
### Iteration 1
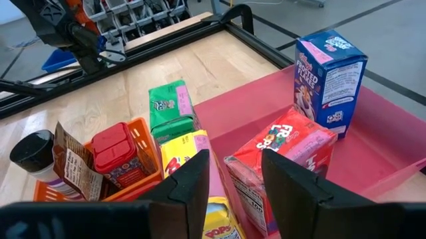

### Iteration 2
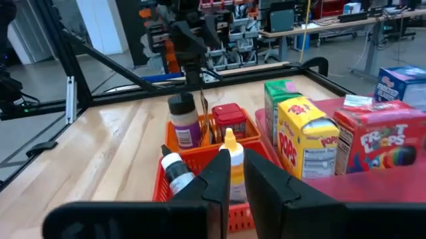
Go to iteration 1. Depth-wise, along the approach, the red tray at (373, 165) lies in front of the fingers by 4.6 inches.
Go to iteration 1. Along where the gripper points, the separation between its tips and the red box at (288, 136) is 1.7 inches.
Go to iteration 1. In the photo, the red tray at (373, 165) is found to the right of the gripper.
